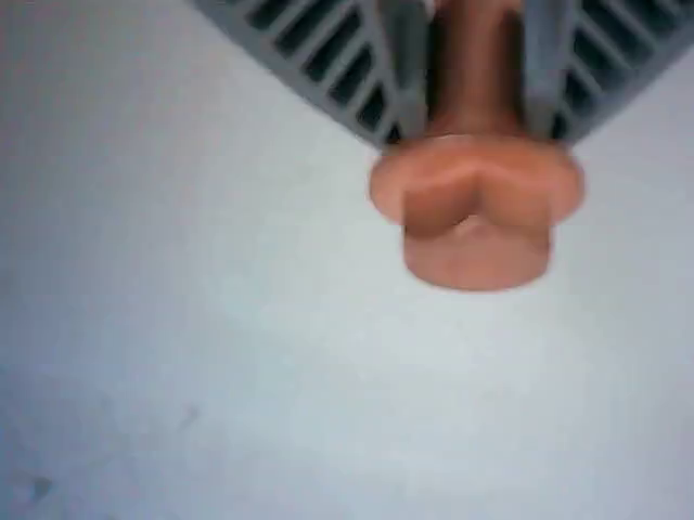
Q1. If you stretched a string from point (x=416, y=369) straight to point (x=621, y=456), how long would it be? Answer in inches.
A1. ~2.6 inches

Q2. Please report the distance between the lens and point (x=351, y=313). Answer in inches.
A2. ~5.8 inches

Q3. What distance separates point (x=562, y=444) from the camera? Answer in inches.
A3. ~5.9 inches

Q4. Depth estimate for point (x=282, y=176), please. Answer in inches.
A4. ~5.5 inches

